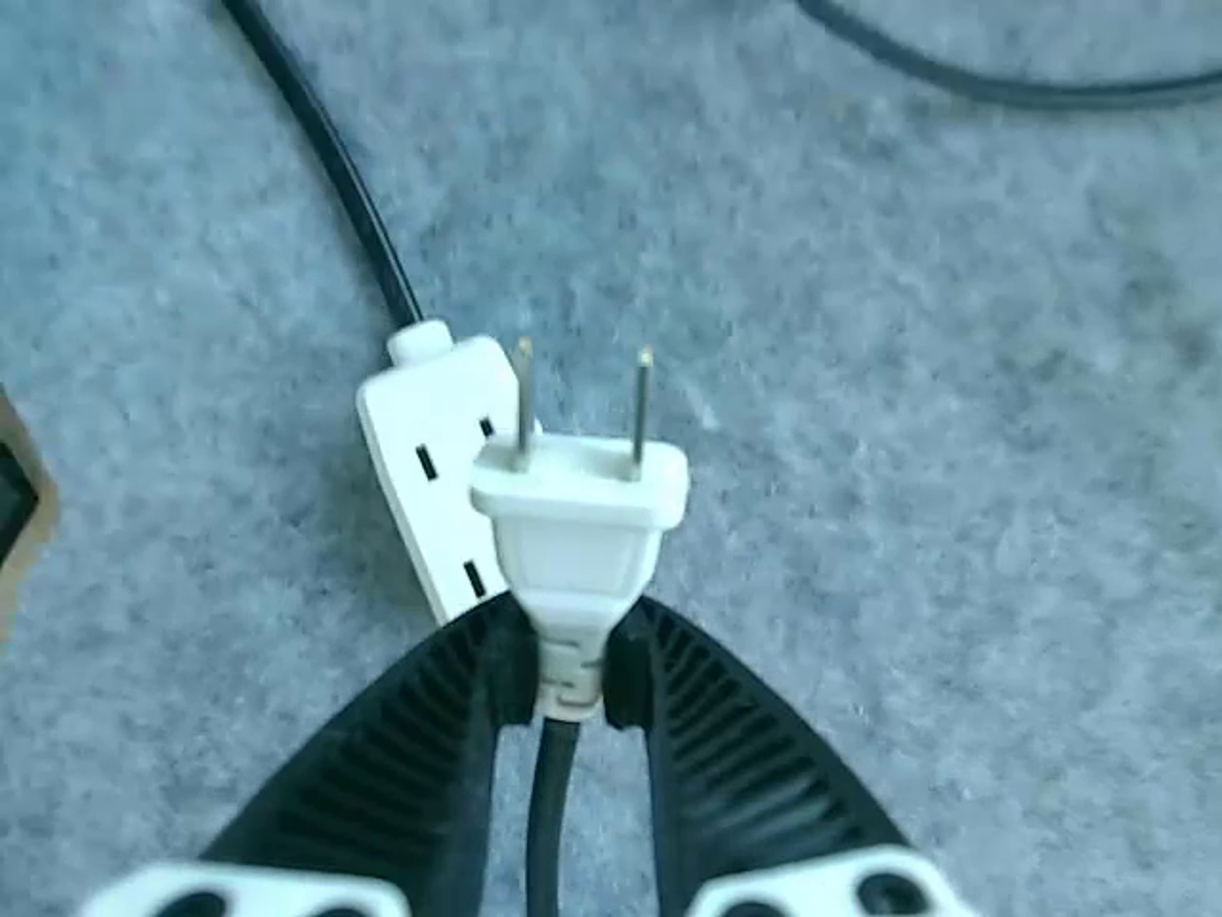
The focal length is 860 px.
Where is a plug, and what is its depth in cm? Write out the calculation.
Pixel: (579, 507)
Edges: (472, 484), (657, 557)
Size in the image = sqrt((657 - 472)**2 + (557 - 484)**2) = 199 px
Actual size ~ 2.2 cm
Distance from the camera = focal length * actual size / size in the image = 860 * 2.2 / 199 = 9.5 cm
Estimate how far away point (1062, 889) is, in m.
0.17
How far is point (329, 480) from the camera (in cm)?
16.0
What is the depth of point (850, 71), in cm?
17.2
